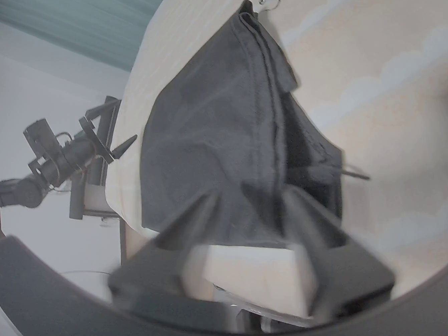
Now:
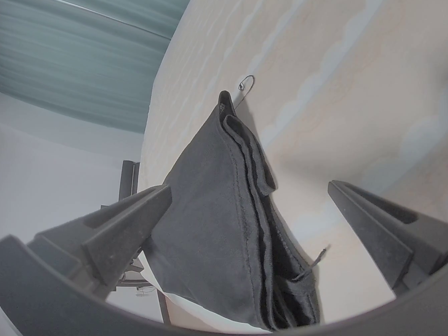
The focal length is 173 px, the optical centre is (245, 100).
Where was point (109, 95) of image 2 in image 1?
[103, 30]
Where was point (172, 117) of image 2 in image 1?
[157, 65]
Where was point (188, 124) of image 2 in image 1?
[167, 76]
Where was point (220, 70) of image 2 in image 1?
[198, 37]
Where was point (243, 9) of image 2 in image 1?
out of view
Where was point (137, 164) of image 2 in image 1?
[119, 98]
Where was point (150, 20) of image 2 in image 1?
out of view
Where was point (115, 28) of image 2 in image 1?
out of view
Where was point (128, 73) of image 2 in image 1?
[125, 11]
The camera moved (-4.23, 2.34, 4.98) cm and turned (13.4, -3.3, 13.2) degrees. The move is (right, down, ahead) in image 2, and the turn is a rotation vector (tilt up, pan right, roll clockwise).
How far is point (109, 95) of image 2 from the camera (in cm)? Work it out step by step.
Same point in image 1: (103, 30)
Lens distortion: too large to triangulate
Depth ≈ 173.9 cm
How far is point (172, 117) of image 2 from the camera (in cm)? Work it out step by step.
Same point in image 1: (157, 65)
Lens distortion: too large to triangulate
Depth ≈ 44.6 cm
